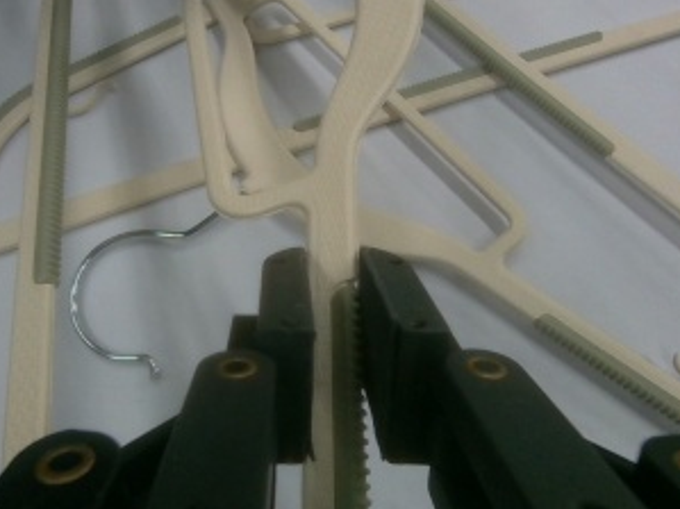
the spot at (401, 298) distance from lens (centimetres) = 8.0
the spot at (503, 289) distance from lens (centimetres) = 18.8
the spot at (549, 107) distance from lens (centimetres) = 22.2
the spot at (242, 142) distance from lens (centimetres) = 19.6
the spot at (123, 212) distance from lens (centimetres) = 18.2
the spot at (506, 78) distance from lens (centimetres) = 22.6
